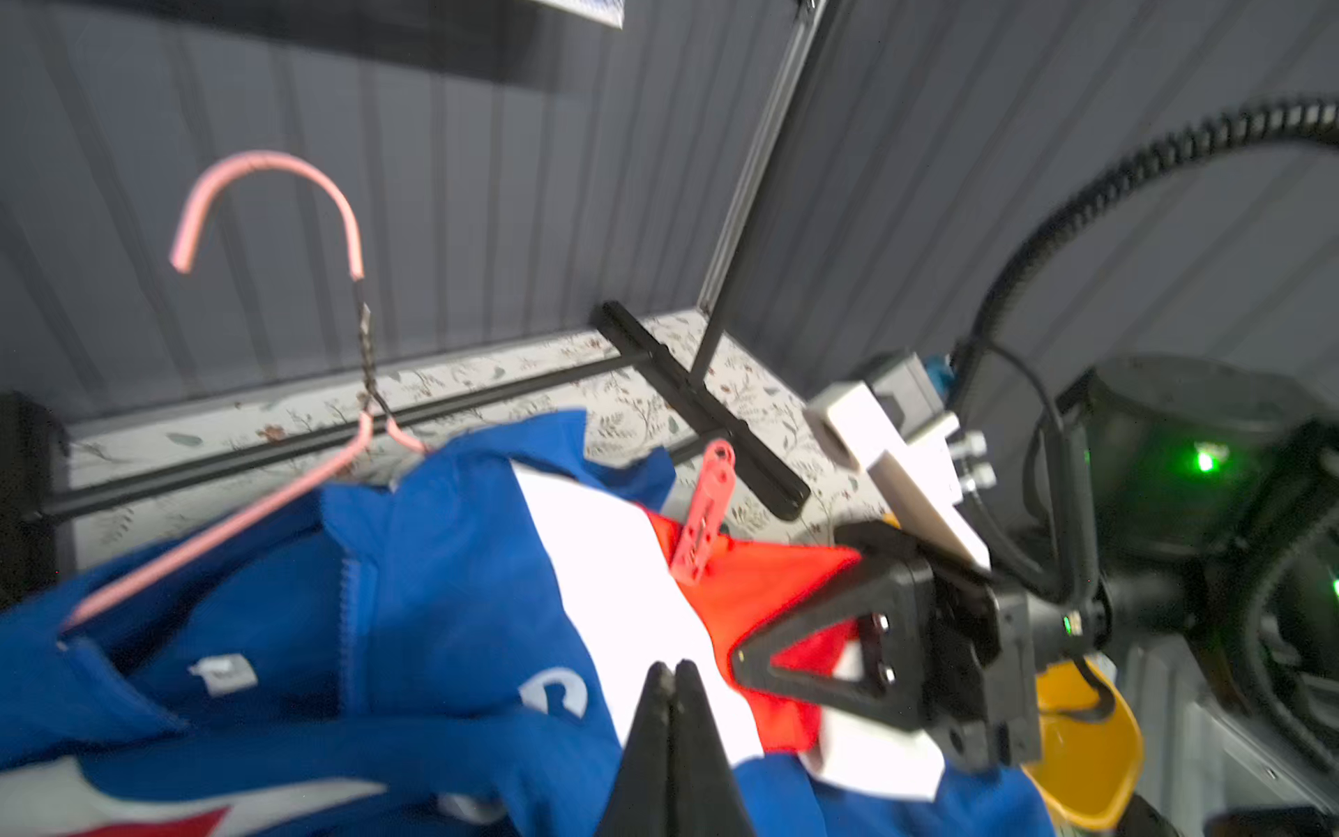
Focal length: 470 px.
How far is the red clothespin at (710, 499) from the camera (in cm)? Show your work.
Actual size ≈ 5.8 cm
Edges: (684, 583), (728, 443)
Apparent size = √((728 - 684)² + (583 - 443)²) = 147 px
Distance = focal length × actual size / apparent size = 470 × 5.8 / 147 = 18.5 cm
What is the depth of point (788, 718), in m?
0.207
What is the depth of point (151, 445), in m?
0.384
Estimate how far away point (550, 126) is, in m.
0.508
